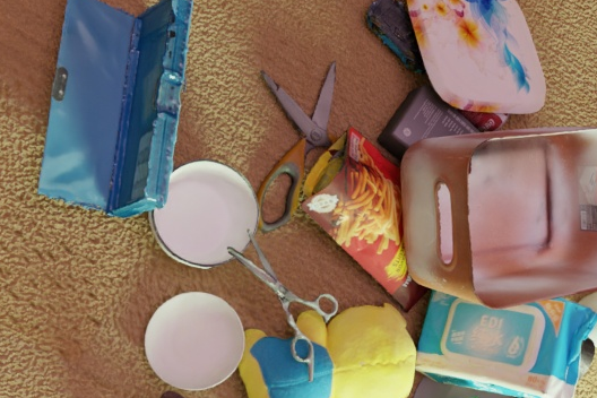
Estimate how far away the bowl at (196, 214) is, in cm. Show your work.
Edge pixels: (148, 214), (258, 214)
Real size across the view ≈ 11.8 cm
Size in the image = 258 − 148 = 110 px
Focal length ≈ 1040 px
Depth = focal length × real size ÷ size in the image = 1040 × 11.8 ÷ 110 = 111.6 cm
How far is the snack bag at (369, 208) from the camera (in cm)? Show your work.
Edge pixels: (306, 175), (424, 291)
Real size across the view ≈ 19.3 cm
Size in the image = √((424 − 306)² + (291 − 175)²) = 165 px
Depth = focal length × real size ÷ size in the image = 1040 × 19.3 ÷ 165 = 121.6 cm
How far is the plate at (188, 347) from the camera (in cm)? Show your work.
Edge pixels: (144, 341), (244, 341)
Real size across the view ≈ 10.7 cm
Size in the image = 244 − 144 = 100 px
Depth = focal length × real size ÷ size in the image = 1040 × 10.7 ÷ 100 = 111.3 cm
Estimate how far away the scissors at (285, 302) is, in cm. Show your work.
Edge pixels: (229, 246), (312, 380)
Real size across the view ≈ 16.6 cm
Size in the image = √((312 − 229)² + (380 − 246)²) = 158 px
Depth = focal length × real size ÷ size in the image = 1040 × 16.6 ÷ 158 = 109.3 cm
